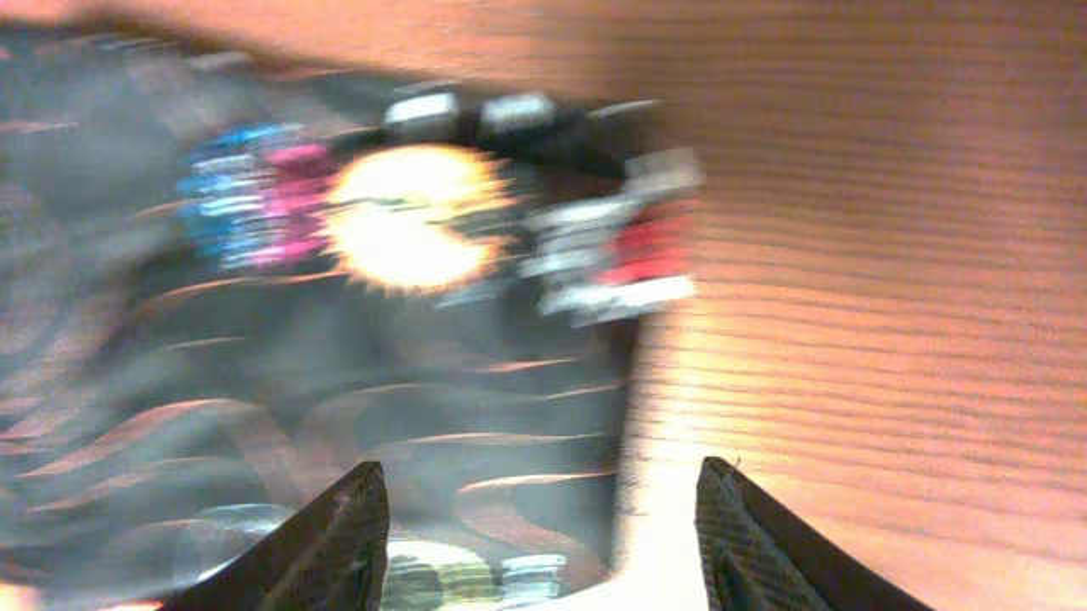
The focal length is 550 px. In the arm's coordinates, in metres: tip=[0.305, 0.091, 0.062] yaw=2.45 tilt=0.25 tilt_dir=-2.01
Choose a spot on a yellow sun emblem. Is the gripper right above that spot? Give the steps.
Yellow sun emblem: pixel (410, 187)
Where the gripper would land: (554, 377)
Error right in the picture ~ -0.042 m
Error up in the picture ~ 0.055 m
Picture right, in the arm's axes = (cos(yaw), sin(yaw)) = (cos(2.45), sin(2.45)) = (-0.770, 0.638)
Picture up, in the arm's axes = (-sin(yaw), cos(yaw)) = (-0.638, -0.770)
Move = error right * picture right + error up * picture up = -0.042 * (-0.770, 0.638) + 0.055 * (-0.638, -0.770) = (-0.003, -0.069) m
Target = tip + move = (0.305, 0.091) + (-0.003, -0.069) = (0.302, 0.022) m
Length of the move = sqrt((-0.003)**2 + (-0.069)**2) = 0.069 m
Lined up (within 0.02 m)? 0.069 >= 0.02, so no
